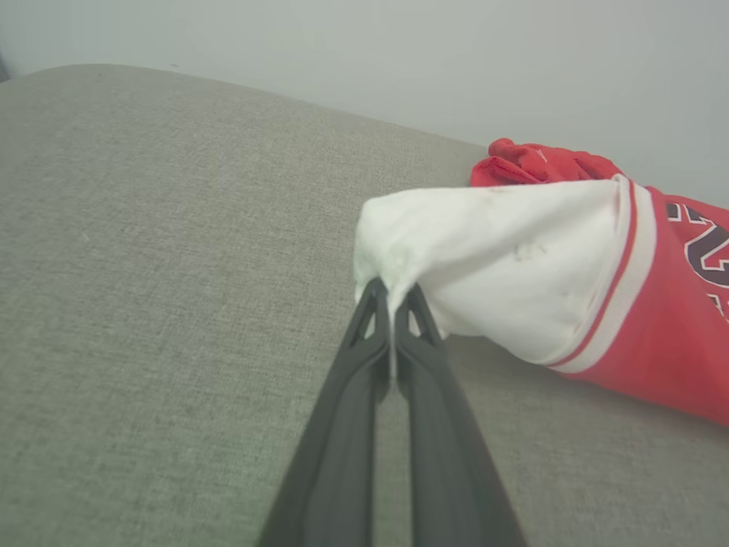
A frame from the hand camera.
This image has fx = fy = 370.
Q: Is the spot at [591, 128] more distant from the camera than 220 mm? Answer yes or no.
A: Yes.
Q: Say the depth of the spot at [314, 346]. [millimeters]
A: Approximately 168 mm.
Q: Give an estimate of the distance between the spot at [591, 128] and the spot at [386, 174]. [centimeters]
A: approx 42.5 cm
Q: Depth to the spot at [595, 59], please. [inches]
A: Around 17.9 in.
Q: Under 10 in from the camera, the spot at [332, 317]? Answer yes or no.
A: Yes.
